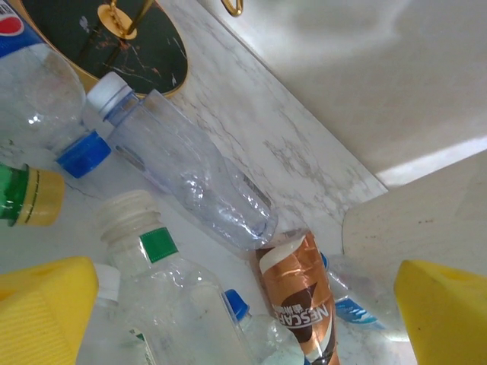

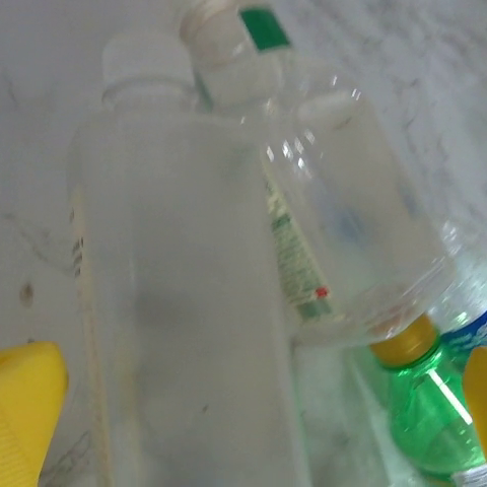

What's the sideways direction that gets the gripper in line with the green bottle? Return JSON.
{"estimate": "right"}

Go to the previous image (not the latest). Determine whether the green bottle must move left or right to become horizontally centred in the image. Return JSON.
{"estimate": "right"}

